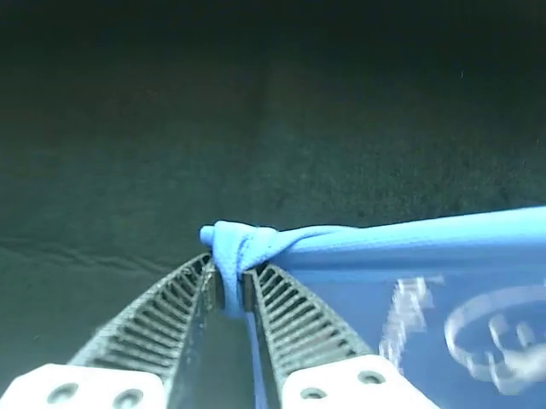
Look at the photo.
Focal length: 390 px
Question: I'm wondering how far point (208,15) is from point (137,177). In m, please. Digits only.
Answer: 0.147

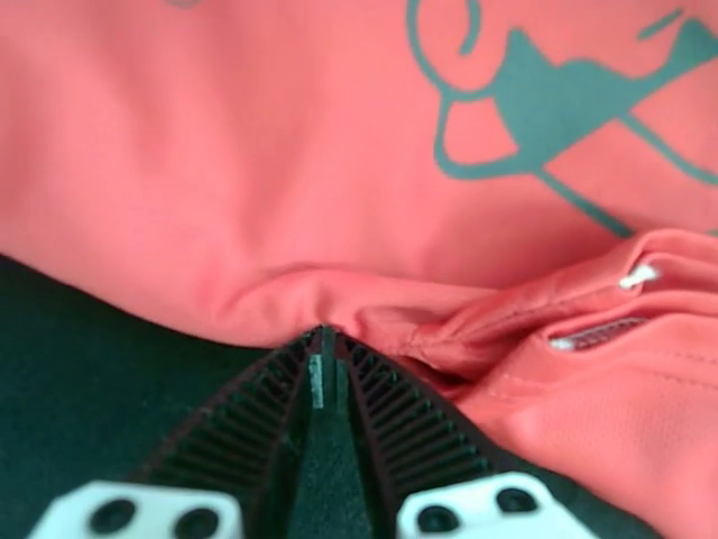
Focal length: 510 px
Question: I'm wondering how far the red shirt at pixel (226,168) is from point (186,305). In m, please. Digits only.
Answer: 0.034

